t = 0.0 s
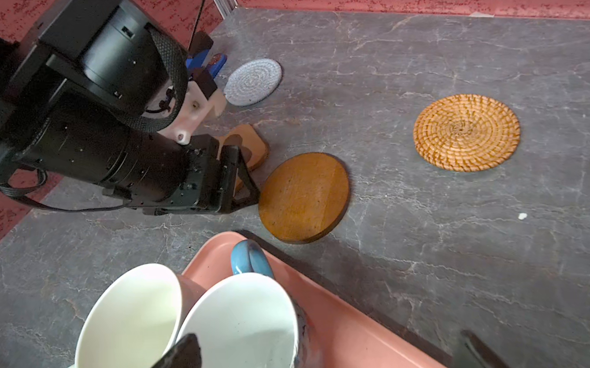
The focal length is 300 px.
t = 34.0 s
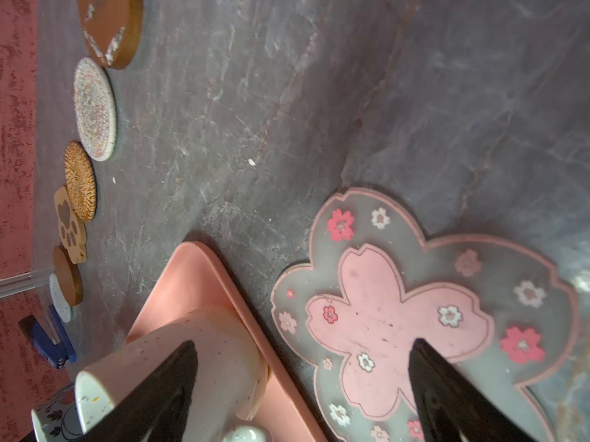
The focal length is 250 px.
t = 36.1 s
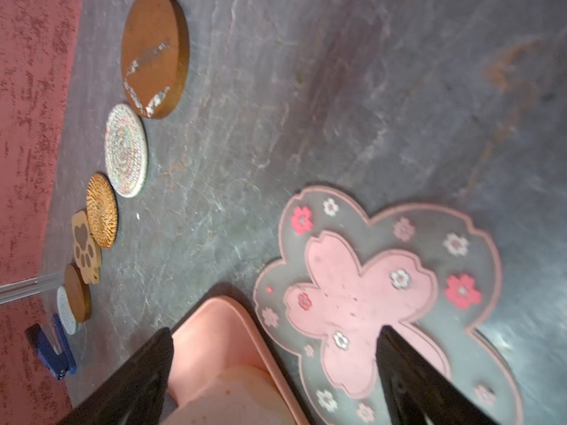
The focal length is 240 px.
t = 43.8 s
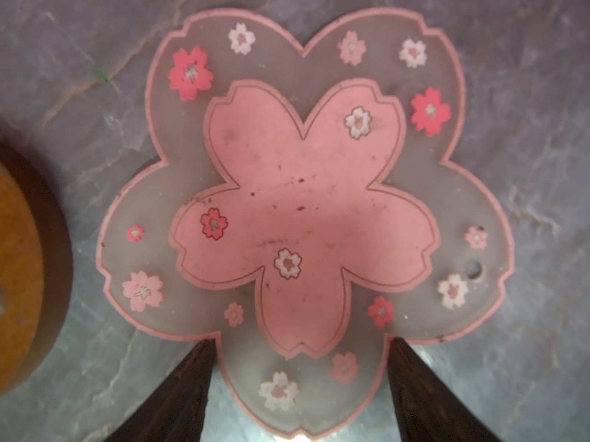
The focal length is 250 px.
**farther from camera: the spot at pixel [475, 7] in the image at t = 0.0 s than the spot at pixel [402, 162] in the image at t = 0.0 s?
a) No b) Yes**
b

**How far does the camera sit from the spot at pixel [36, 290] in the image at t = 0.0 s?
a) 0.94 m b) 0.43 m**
b

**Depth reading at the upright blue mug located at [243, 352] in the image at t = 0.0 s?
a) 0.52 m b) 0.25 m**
b

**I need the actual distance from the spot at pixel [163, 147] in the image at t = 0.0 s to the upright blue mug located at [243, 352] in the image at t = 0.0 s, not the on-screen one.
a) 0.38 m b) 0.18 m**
b

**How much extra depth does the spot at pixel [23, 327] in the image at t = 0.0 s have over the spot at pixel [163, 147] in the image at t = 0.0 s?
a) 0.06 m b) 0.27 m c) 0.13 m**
c

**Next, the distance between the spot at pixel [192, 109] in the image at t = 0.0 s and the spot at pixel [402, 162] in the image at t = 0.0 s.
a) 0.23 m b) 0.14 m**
a

